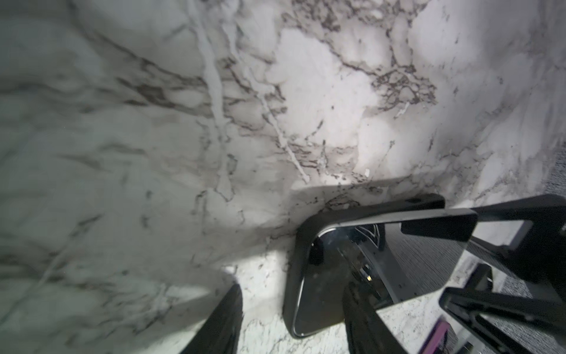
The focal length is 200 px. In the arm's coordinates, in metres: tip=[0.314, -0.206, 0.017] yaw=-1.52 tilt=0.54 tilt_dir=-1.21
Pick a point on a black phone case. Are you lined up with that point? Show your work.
Black phone case: at (294, 276)
Where the gripper would land: (275, 275)
Gap right in the picture ≈ 0.008 m
Gap up in the picture ≈ 0.002 m
Picture right, in the arm's axes = (cos(yaw), sin(yaw)) = (cos(-1.52), sin(-1.52)) = (0.051, -0.999)
Picture up, in the arm's axes = (-sin(yaw), cos(yaw)) = (0.999, 0.051)
Move = gap right × picture right + gap up × picture up = 0.008 × (0.051, -0.999) + 0.002 × (0.999, 0.051) = (0.002, -0.008) m
New position = tip + move = (0.314, -0.206) + (0.002, -0.008) = (0.316, -0.214) m
Length of the move = √(0.002² + (-0.008)²) = 0.008 m
Lined up (within 0.02 m)? 0.008 < 0.02, so yes
